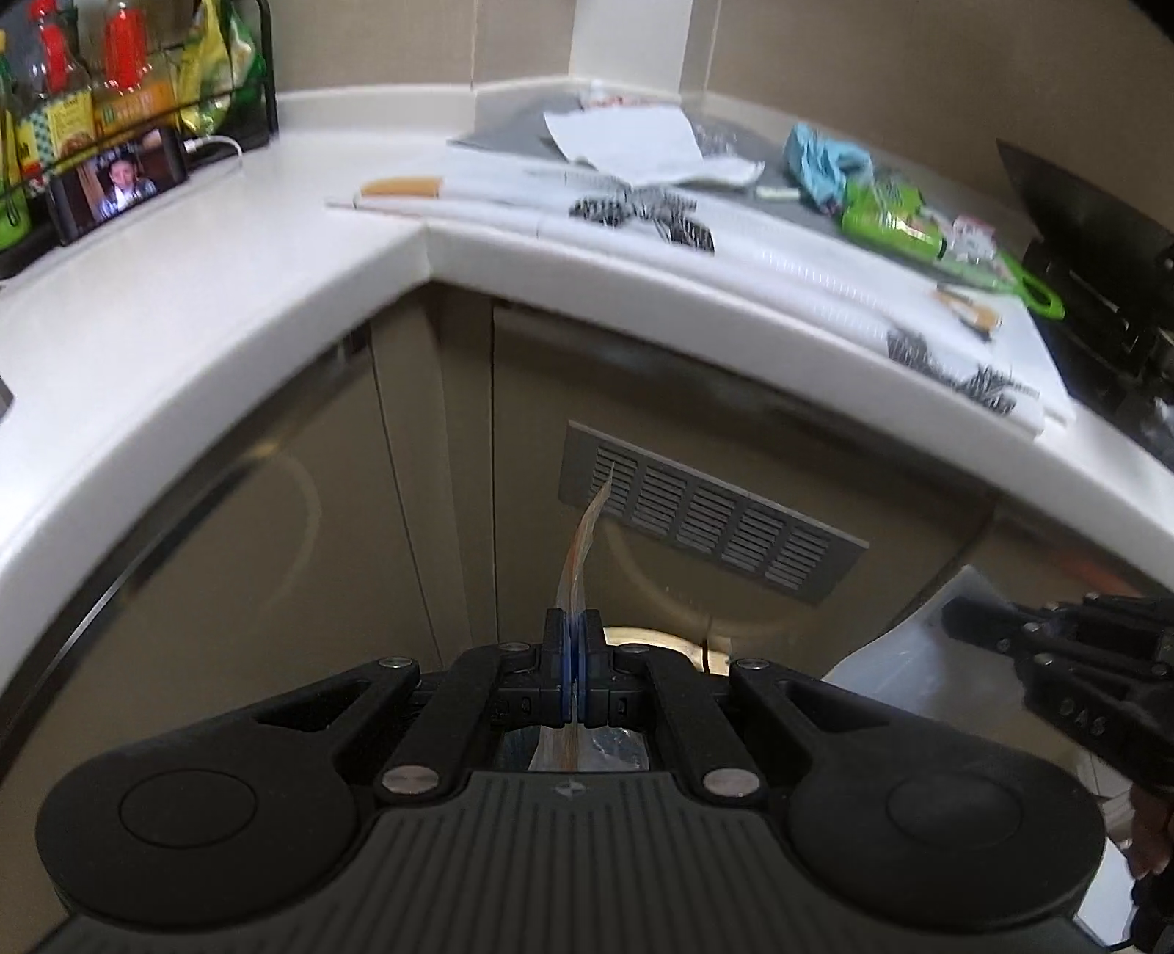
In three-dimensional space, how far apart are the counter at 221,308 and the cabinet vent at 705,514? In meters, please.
About 0.336 m.
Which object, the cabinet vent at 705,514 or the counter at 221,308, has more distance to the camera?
The cabinet vent.
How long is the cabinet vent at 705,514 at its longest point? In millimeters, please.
About 227 mm.
